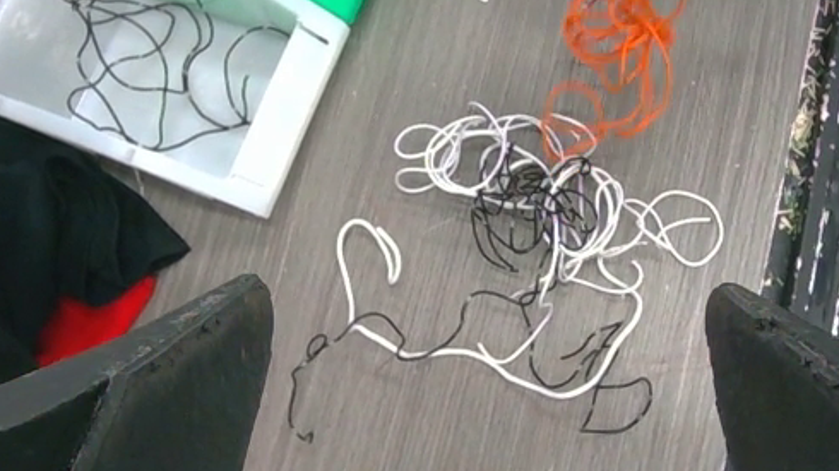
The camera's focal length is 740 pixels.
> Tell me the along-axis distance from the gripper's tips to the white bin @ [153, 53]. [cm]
I'd say 28.1 cm.
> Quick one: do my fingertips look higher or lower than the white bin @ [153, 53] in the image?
The fingertips are lower in the image.
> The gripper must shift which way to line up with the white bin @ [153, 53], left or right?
Left.
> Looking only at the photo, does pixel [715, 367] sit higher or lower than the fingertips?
In the photo, pixel [715, 367] appears lower than the fingertips.
